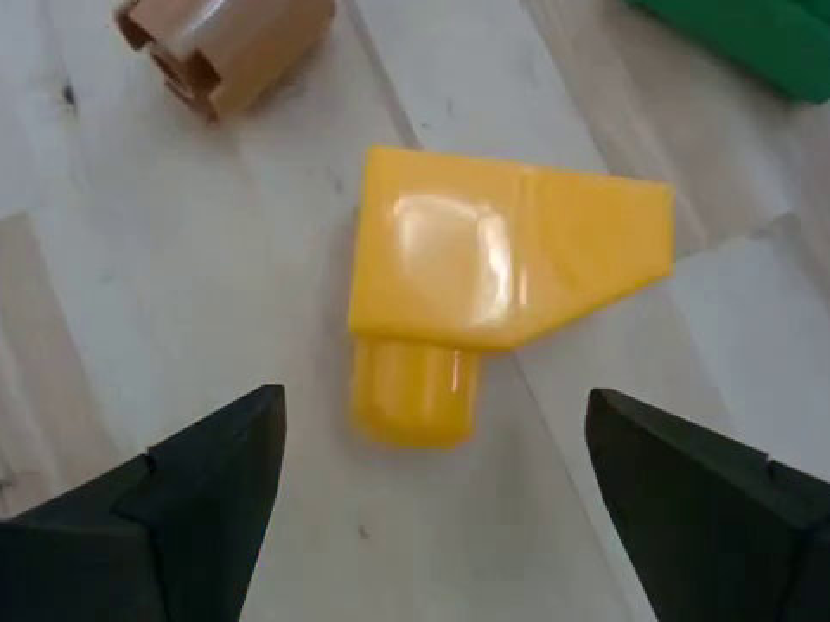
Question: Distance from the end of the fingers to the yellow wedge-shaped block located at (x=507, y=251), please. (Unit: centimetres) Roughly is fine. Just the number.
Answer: 3

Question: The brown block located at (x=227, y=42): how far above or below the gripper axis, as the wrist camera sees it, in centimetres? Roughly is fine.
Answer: 7 up

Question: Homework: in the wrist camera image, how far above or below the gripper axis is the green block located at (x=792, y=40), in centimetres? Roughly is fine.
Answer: 7 up

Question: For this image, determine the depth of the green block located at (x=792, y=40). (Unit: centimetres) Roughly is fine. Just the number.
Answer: 14

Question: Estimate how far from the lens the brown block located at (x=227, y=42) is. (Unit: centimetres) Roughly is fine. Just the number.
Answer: 12

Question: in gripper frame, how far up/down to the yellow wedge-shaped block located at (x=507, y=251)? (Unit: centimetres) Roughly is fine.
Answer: 3 up

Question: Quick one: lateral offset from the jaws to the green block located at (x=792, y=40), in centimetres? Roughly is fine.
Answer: 9 to the right

